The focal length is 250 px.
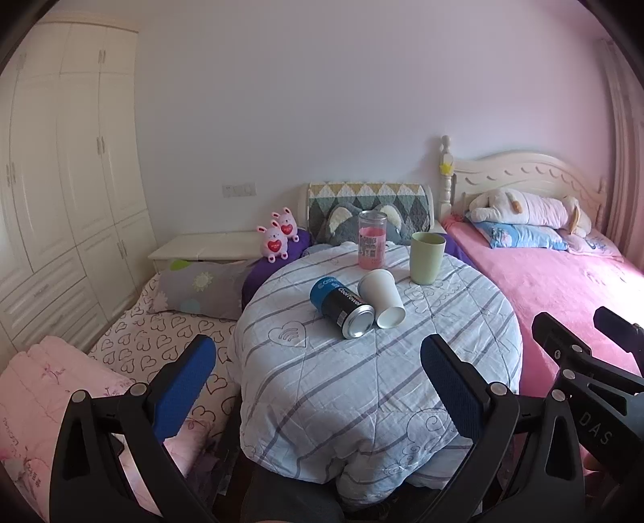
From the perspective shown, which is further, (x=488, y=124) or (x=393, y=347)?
(x=488, y=124)

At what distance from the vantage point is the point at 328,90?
1.216 metres

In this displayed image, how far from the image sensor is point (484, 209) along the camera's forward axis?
1.133 m

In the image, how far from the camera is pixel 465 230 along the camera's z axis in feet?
4.003

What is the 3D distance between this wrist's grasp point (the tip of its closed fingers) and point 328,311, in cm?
28.5

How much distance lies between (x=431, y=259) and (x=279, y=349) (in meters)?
0.357

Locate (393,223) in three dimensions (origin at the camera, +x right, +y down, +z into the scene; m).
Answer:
(0.388, -0.205, 1.199)

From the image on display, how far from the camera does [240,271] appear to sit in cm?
121.2

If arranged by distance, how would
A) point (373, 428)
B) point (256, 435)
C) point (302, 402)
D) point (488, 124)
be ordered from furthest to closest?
point (488, 124) → point (256, 435) → point (302, 402) → point (373, 428)

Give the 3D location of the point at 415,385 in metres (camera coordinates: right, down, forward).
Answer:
(0.138, 0.168, 0.298)

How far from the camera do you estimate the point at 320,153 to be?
1407 millimetres

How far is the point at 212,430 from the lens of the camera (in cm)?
64.9

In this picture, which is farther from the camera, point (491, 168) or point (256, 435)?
point (491, 168)

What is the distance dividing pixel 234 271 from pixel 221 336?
1.144 feet

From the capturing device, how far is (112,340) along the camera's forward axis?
37.90 inches

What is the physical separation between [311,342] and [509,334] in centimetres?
36.9

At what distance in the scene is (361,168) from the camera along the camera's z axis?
140.3 centimetres

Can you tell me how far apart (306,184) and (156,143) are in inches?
51.93

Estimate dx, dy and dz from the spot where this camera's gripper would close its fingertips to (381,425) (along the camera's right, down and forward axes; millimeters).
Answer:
(82, 169, 128)

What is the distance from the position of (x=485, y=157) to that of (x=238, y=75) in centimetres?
168.8

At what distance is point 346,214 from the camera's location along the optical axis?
1.241 m

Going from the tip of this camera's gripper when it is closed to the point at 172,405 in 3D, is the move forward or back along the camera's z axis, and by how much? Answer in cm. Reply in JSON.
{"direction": "back", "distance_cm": 6.5}

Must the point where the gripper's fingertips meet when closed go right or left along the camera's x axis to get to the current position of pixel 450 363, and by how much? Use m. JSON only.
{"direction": "right", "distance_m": 0.054}

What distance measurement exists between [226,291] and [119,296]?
118.2 cm

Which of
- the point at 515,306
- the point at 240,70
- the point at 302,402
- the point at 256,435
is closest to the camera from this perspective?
the point at 302,402

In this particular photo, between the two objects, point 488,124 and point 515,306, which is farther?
point 488,124

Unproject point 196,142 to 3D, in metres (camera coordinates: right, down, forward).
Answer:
(-0.862, -0.880, 1.478)
